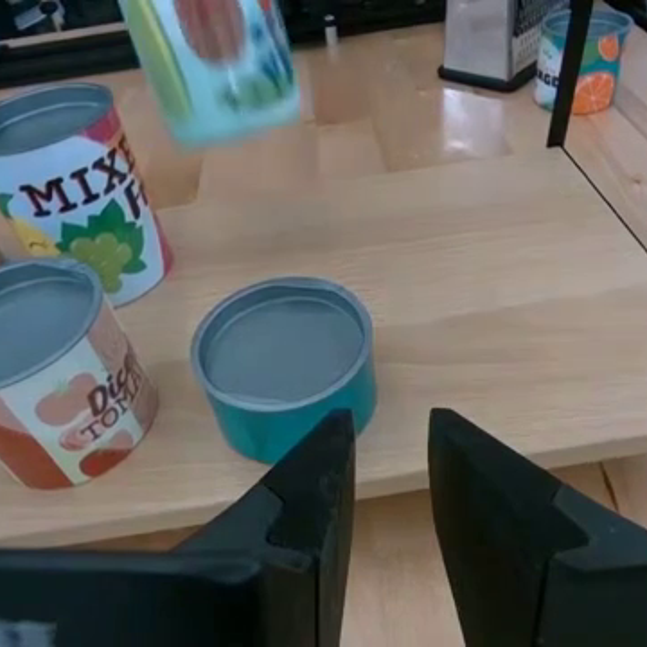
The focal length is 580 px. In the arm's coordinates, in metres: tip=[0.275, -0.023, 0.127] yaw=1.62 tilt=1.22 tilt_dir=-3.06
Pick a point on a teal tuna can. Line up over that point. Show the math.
Teal tuna can: pixel (284, 365)
Where the gripper would land: (399, 625)
Offset right in the picture ~ -0.033 m
Offset up in the picture ~ 0.078 m
Picture right, in the arm's axes = (cos(yaw), sin(yaw)) = (cos(1.62), sin(1.62)) = (-0.049, 0.999)
Picture up, in the arm's axes = (-sin(yaw), cos(yaw)) = (-0.999, -0.049)
Move = offset right * picture right + offset up * picture up = -0.033 * (-0.049, 0.999) + 0.078 * (-0.999, -0.049) = (-0.076, -0.037) m
New position = tip + move = (0.275, -0.023) + (-0.076, -0.037) = (0.199, -0.060) m
Length of the move = sqrt((-0.076)**2 + (-0.037)**2) = 0.085 m
Lined up already (within 0.02 m)? 0.085 >= 0.02, so no
